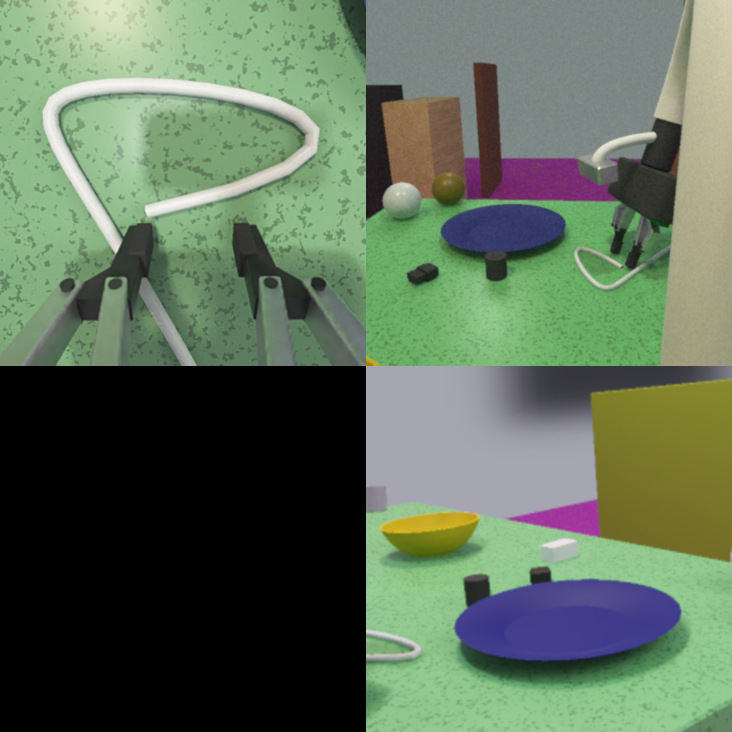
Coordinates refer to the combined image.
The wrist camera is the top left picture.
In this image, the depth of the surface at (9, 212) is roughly 0.129 m.
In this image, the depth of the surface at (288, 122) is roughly 0.120 m.
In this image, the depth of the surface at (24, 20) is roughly 0.118 m.
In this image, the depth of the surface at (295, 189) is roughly 0.124 m.
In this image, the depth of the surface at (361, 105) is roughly 0.118 m.
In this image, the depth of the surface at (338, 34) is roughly 0.115 m.
